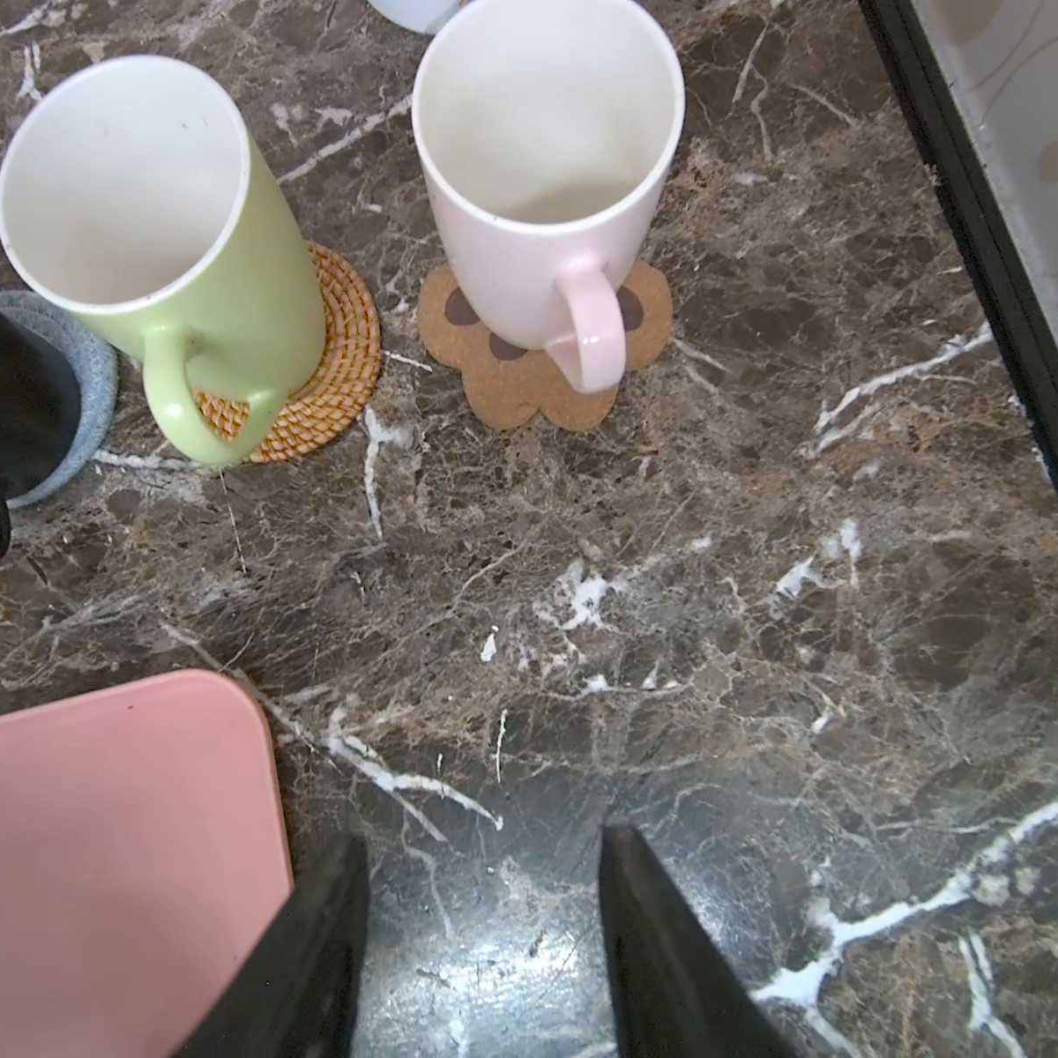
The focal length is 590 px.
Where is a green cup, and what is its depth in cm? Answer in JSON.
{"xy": [146, 226], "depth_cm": 23.2}
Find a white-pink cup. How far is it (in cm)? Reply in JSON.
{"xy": [547, 82], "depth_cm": 20.6}
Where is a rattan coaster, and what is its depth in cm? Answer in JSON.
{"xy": [329, 402], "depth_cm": 27.8}
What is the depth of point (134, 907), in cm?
25.1
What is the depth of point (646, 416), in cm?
27.2
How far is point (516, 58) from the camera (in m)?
0.197
